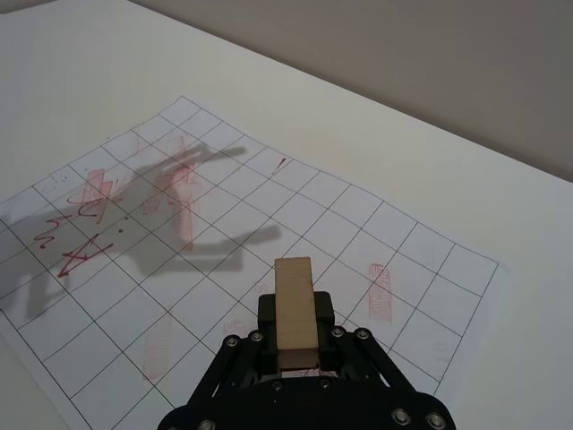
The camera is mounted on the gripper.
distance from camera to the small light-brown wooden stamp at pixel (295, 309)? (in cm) 15
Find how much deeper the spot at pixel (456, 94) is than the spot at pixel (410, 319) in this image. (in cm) 8
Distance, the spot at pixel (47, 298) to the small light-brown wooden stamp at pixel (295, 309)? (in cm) 15
